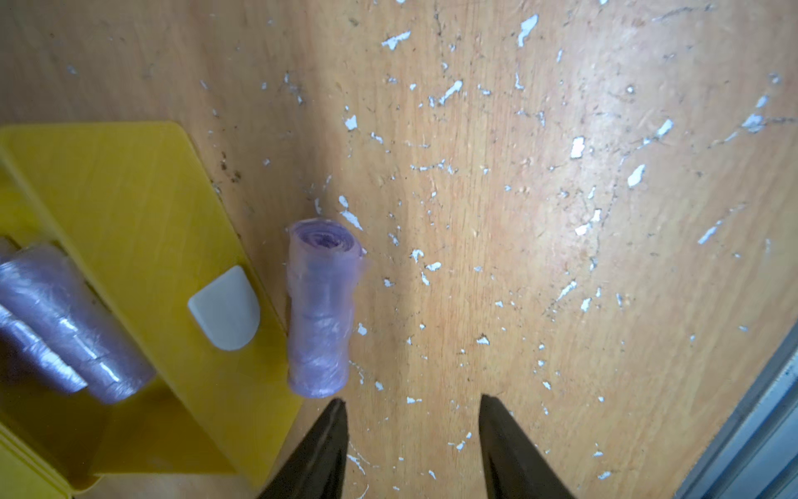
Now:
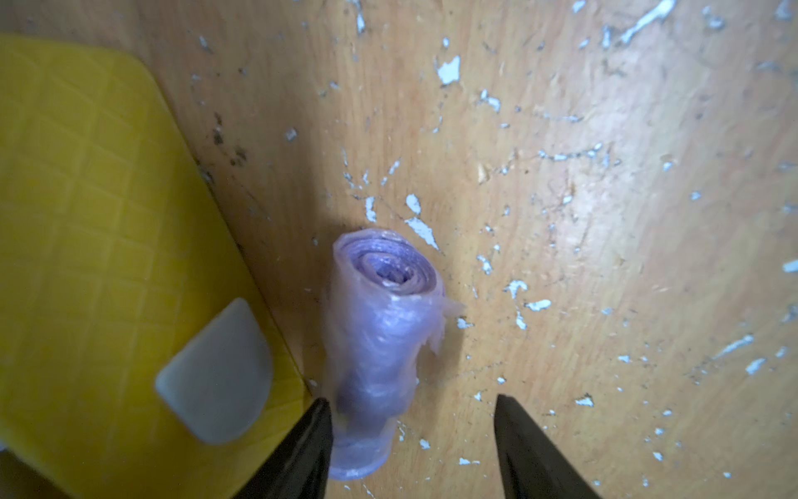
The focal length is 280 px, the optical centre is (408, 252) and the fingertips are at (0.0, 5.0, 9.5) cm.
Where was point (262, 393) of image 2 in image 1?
[253, 325]
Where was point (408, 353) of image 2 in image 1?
[341, 295]
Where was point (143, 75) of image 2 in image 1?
[180, 133]
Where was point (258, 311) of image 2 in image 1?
[249, 275]
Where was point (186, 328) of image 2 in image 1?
[204, 278]
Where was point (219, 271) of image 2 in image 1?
[224, 247]
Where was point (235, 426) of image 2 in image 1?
[236, 342]
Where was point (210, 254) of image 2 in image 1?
[218, 237]
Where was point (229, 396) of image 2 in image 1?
[229, 321]
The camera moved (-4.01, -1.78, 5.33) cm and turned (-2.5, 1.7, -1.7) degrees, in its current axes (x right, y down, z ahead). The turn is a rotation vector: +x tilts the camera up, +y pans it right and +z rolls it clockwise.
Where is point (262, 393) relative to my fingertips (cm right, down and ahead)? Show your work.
Same point in image 1: (253, 325)
Lens distortion: small
Corrected for the turn = (253, 325) rotated by (2.5, -1.7, 1.7) degrees = (242, 308)
Disparity in y = 308 − 393 = -85 px
Pixels from centre = 308 − 252 = 56 px
Depth = (focal length × move down − pixels from centre × move ahead) ÷ disparity = (280 × (-1.78) − 56 × 5.33) ÷ (-85) = (-498.4 − 298.48) ÷ (-85) = -796.88 ÷ (-85) = 9.4 cm
Right of the camera ≈ -4.9 cm
Down from the camera ≈ 4.4 cm
Offset = (right, down, depth) − fingertips = (-4.9, 4.4, 9.4) − (0.0, 5.0, 9.5) = (-4.9, -0.6, -0.1) cm
Is that point where the fingertips would close? maybe
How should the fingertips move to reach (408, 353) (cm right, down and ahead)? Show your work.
Same point in image 1: (341, 295)
Lens distortion: small
Corrected for the turn = (341, 295) rotated by (2.5, -1.7, 1.7) degrees = (331, 281)
Disparity in x = 331 − 408 = -77 px
Pixels from centre = 331 − 408 = -77 px
Depth = (focal length × move right − pixels from centre × move ahead) ÷ disparity = (280 × (-4.01) − (-77) × 5.33) ÷ (-77) = (-1122.8 − (-410.41)) ÷ (-77) = -712.39 ÷ (-77) = 9.3 cm
Right of the camera ≈ 0.0 cm
Down from the camera ≈ 3.1 cm
Offset = (right, down, depth) − fingertips = (0.0, 3.1, 9.3) − (0.0, 5.0, 9.5) = (0.0, -1.9, -0.2) cm
Is that point where the fingertips would close? no
